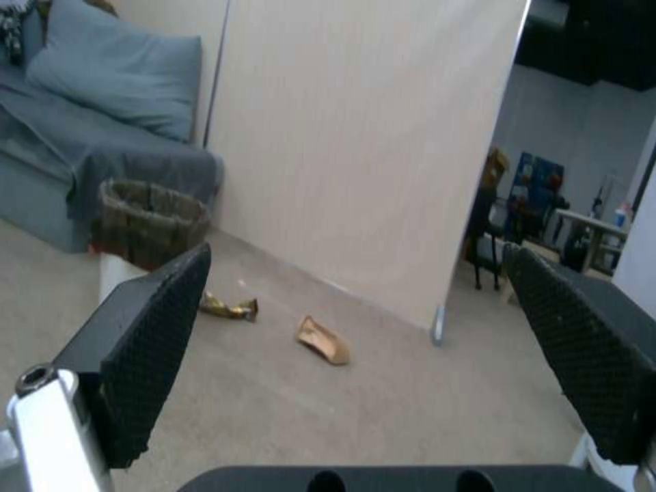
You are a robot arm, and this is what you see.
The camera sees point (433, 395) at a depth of 1136 mm.
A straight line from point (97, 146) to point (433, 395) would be 1252 mm long.
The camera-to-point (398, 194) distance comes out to 1629 mm.
